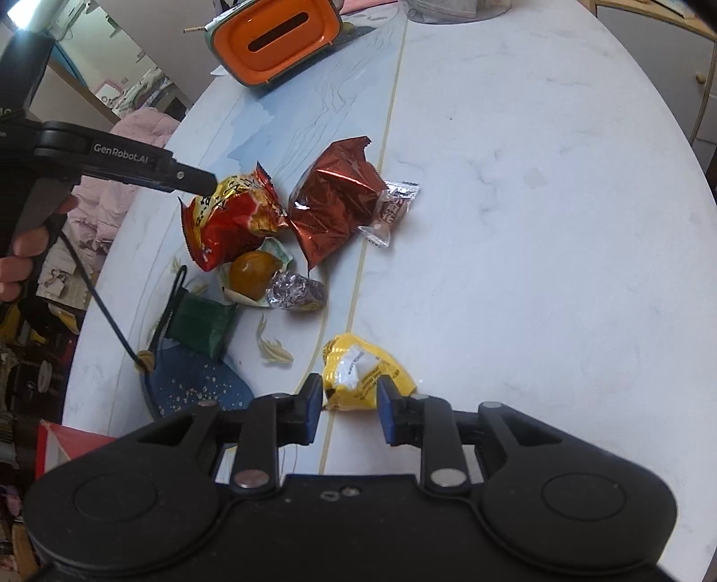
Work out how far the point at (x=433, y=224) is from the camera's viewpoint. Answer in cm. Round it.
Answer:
24 cm
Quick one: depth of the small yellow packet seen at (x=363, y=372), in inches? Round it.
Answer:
5 in
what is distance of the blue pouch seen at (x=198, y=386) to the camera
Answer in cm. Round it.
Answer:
27 cm
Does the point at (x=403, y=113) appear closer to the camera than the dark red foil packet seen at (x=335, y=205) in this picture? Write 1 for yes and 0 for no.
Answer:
0
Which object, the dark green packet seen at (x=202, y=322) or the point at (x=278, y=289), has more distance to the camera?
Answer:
the dark green packet seen at (x=202, y=322)
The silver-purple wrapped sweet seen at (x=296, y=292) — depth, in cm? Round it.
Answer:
22 cm
